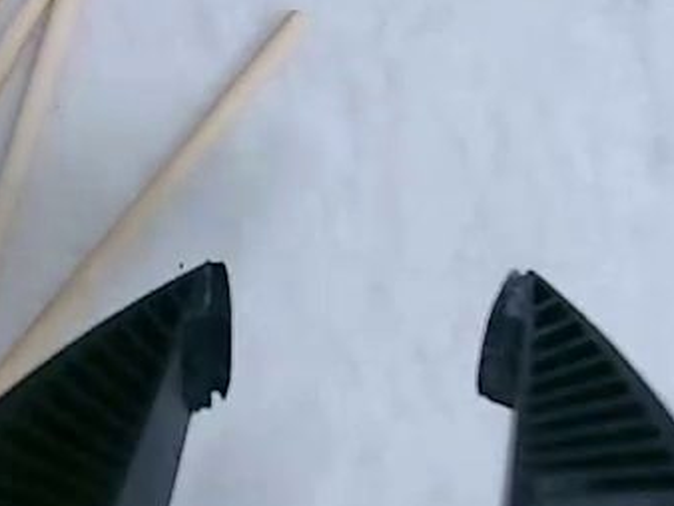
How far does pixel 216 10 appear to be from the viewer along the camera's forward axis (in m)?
0.20

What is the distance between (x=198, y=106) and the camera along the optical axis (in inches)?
7.96

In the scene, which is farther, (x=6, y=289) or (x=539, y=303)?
(x=6, y=289)

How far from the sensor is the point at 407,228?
0.678ft

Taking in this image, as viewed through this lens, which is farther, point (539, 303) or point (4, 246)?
point (4, 246)

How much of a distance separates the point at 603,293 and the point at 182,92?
0.10 meters

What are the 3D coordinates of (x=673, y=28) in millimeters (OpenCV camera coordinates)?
(78, -53, 216)

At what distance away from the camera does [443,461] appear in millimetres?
205

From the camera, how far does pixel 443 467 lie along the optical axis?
0.672ft

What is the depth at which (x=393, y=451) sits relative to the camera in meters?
0.20

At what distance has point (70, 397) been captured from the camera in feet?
0.34

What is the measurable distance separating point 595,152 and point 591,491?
13.3cm

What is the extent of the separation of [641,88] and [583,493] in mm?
145

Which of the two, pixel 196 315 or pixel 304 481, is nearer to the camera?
pixel 196 315

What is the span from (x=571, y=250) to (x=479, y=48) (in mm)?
50

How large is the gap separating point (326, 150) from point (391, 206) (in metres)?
0.02

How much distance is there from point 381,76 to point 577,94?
45mm

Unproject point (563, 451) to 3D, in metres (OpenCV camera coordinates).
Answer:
(0.023, 0.020, 0.098)

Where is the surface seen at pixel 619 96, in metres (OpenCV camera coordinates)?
(0.065, -0.036, 0.214)

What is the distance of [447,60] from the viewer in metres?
0.21

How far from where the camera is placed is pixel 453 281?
0.21 metres
